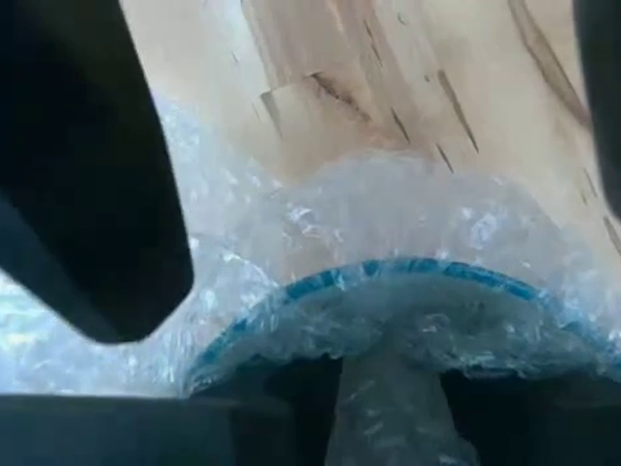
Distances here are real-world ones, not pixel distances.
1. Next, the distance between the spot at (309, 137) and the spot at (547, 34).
about 0.093 metres
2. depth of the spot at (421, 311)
about 0.078 metres
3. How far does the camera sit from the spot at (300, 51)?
about 0.154 metres
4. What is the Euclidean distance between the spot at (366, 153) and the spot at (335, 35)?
about 0.045 metres
